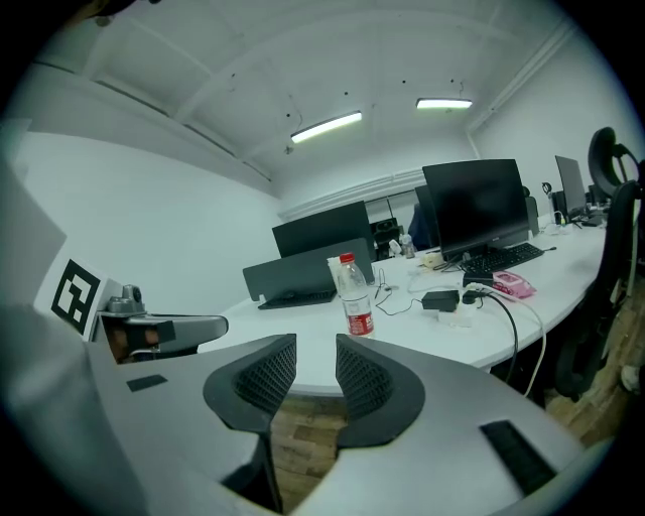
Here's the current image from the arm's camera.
How far is the bottle near (355, 297) from the spot at pixel (323, 306) (m)? A rough figure will do.
=> roughly 0.4 metres
Roughly how far is the spot at pixel (252, 235) from the spot at pixel (211, 308) in the actual scene (m)? A rough figure will do.
=> Roughly 1.3 metres.
Find the distance between the spot at pixel (325, 206) and the camera. Give it in m. A rough figure will do.
=> About 3.2 metres.
Distance of the bottle near (355, 297) from the lens (m)? A rough figure will do.
=> About 0.3 metres.
What distance is the spot at pixel (328, 318) from the camera at (m)? A rough figure will do.
=> Estimated at 0.5 metres.
What distance is the spot at pixel (252, 235) from the camera at (m)? A rough figure will do.
=> Around 2.4 metres.
